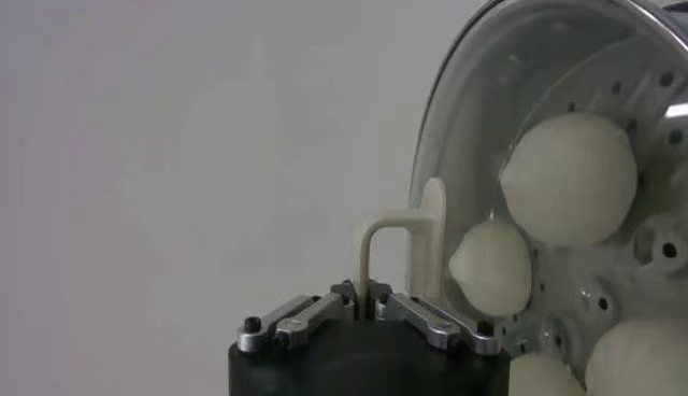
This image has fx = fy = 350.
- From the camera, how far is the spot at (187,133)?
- The depth is 19.0 inches.
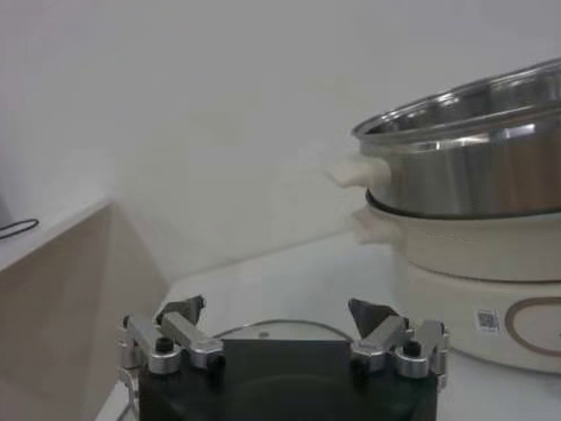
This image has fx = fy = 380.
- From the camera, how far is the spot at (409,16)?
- The depth is 25.2 inches.
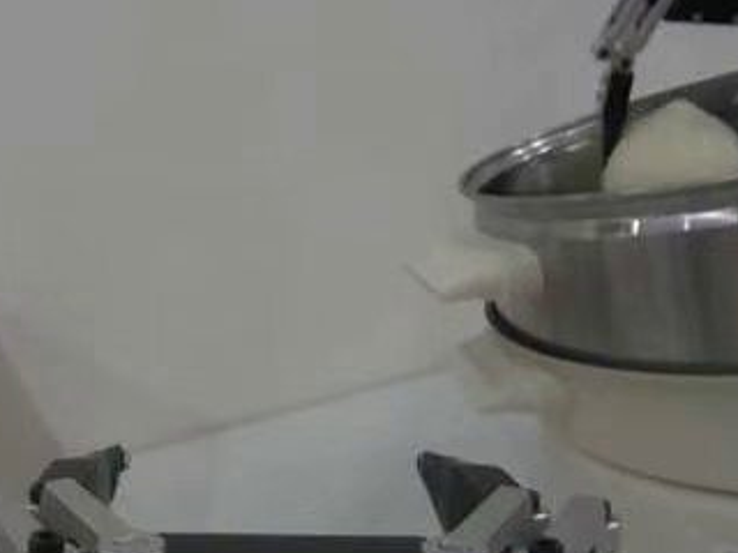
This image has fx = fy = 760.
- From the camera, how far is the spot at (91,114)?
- The depth is 26.7 inches.
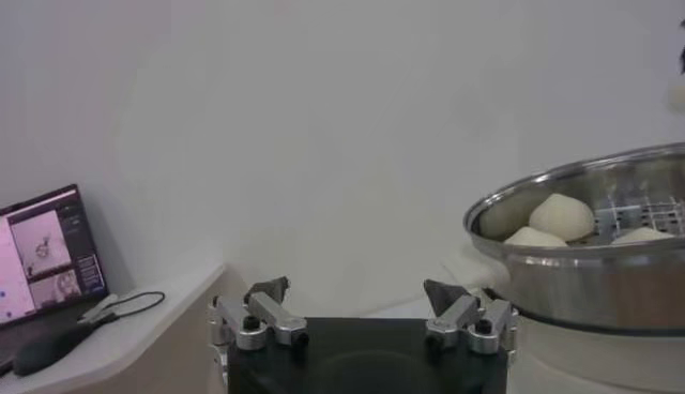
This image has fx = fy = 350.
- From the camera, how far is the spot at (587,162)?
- The depth is 18.6 inches.
